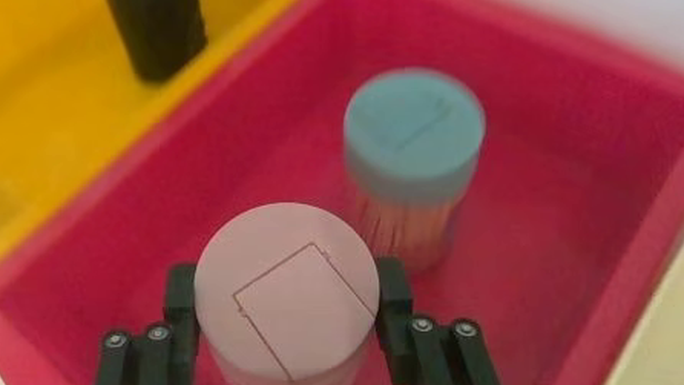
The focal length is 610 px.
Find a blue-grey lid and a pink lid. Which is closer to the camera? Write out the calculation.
Blue-grey lid: pixel (416, 123), depth ≈ 21.2 cm
Pink lid: pixel (286, 276), depth ≈ 16.4 cm
Depths: 16.4 < 21.2
Answer: pink lid
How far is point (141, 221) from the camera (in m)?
0.253
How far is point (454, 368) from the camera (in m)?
0.134
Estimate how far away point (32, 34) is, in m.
0.380
